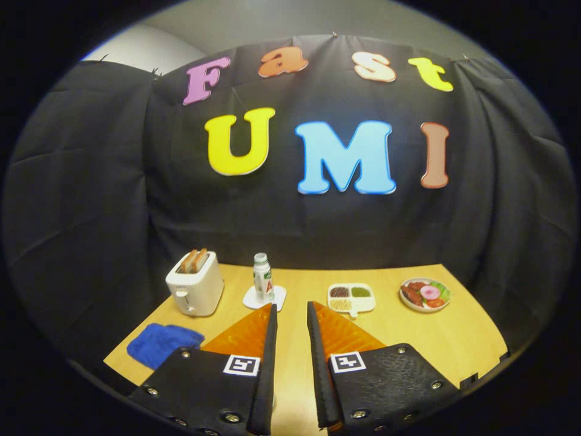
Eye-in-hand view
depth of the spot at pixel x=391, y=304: 54.1 centimeters
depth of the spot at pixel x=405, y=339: 37.3 centimeters
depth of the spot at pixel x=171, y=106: 74.2 centimeters
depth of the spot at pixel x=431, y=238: 72.4 centimeters
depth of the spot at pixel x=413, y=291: 54.5 centimeters
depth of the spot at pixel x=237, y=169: 77.7 centimeters
